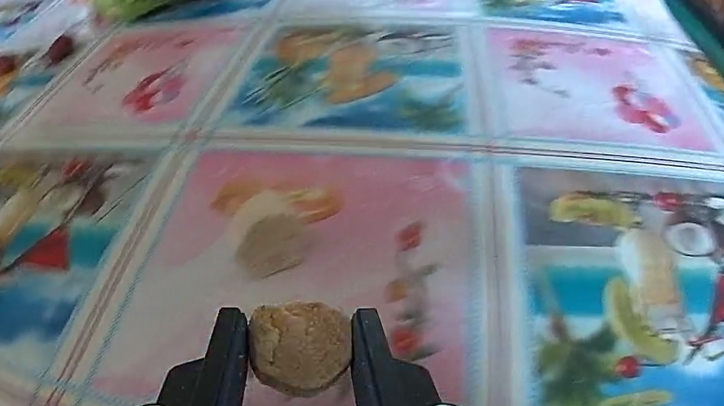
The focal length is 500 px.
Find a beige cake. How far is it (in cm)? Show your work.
Position in the image: (301, 345)
Edge pixels: (300, 302), (300, 395)
Apparent size = 395 - 302 = 93 px
True size ≈ 2.2 cm
Distance = focal length · true size / apparent size = 500 · 2.2 / 93 = 11.8 cm
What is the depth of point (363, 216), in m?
0.193
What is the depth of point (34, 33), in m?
0.429
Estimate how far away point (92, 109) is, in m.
0.289
